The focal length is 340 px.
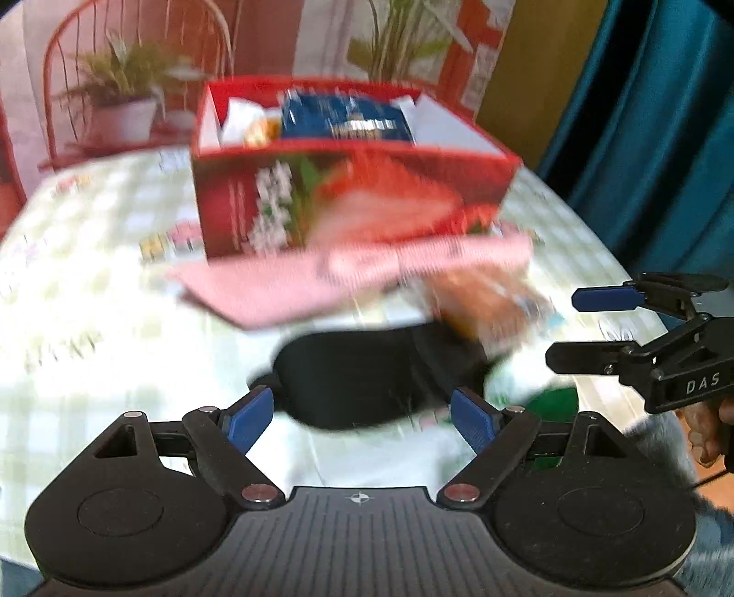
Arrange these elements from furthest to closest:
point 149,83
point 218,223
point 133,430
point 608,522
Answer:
point 149,83 → point 218,223 → point 133,430 → point 608,522

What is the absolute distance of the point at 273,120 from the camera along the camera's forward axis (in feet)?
1.003

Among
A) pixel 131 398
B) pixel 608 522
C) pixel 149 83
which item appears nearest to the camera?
pixel 608 522

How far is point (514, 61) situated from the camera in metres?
0.521

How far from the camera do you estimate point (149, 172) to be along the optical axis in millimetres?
381

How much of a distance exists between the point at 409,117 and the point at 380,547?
0.448m

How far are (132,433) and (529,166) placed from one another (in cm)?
93.1

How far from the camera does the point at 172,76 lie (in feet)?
1.397

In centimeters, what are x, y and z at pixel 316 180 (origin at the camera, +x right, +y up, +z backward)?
(-3.3, 9.3, -23.8)

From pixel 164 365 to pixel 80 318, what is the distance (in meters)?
0.104

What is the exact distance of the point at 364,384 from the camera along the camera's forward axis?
0.792ft

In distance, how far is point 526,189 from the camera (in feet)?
1.782

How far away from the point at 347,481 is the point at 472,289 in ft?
0.552

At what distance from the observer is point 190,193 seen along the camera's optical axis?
358 millimetres

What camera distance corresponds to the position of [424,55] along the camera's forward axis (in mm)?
497

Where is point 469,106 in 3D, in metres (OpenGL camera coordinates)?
(0.226, 0.414, -0.596)

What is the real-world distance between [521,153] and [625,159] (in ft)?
0.902

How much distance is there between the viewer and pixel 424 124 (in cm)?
41.4

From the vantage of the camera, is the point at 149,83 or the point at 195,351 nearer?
the point at 195,351

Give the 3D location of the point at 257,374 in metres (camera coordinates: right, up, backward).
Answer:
(-0.072, -0.047, -0.228)

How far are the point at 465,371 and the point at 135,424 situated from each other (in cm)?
23.6

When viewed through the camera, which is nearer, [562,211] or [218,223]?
[218,223]

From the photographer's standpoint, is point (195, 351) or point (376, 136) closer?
point (195, 351)
